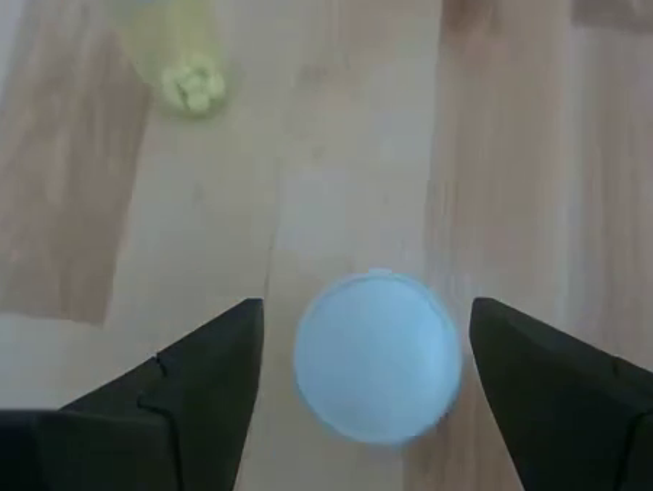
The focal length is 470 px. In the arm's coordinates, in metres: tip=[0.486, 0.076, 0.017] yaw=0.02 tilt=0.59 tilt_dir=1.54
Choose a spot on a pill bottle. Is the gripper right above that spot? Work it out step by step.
Pill bottle: at (379, 362)
Spot straight below the gripper: (371, 315)
Offset right in the picture ≈ -0.003 m
Offset up in the picture ≈ -0.010 m
Picture right, in the arm's axes = (cos(yaw), sin(yaw)) = (cos(0.02), sin(0.02)) = (1.000, 0.020)
Picture up, in the arm's axes = (-sin(yaw), cos(yaw)) = (-0.020, 1.000)
Move = offset right · picture right + offset up · picture up = -0.003 · (1.000, 0.020) + (-0.010) · (-0.020, 1.000) = (-0.003, -0.010) m
Target = tip + move = (0.486, 0.076) + (-0.003, -0.010) = (0.483, 0.066) m
Distance to move = √((-0.003)² + (-0.010)²) = 0.010 m
Lined up (within 0.02 m)? 0.010 < 0.02, so yes
